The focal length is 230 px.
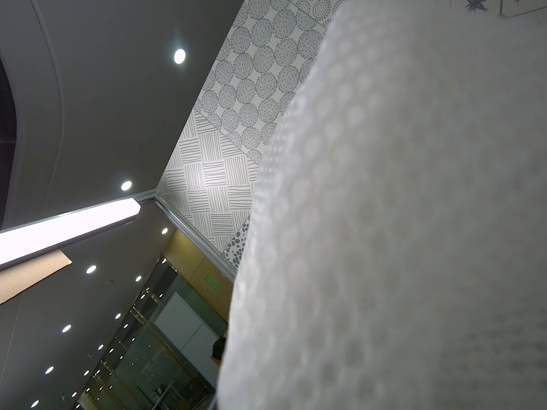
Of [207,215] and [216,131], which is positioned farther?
[207,215]

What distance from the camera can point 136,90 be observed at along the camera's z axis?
1699 mm

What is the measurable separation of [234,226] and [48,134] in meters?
1.506

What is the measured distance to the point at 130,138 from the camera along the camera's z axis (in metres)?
1.895

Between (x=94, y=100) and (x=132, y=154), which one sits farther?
(x=132, y=154)

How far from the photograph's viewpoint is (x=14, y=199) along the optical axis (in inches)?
58.61

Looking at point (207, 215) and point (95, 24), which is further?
point (95, 24)

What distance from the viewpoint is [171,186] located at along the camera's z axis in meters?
0.797

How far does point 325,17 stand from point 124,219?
73.1 centimetres

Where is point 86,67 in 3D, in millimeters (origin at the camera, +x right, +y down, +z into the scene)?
(-1158, -797, 1314)

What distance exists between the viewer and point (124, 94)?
5.337 ft

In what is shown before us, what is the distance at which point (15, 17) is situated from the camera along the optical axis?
1.011 m

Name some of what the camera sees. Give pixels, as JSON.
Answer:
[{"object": "bag", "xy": [410, 231]}]

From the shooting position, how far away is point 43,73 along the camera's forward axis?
1181 millimetres

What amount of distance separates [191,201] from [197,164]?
4.88 inches

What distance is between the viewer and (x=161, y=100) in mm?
1965

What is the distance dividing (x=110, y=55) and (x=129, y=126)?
1.738ft

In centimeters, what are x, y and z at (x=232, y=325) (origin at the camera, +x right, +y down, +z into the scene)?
(-1.3, 3.5, 7.1)
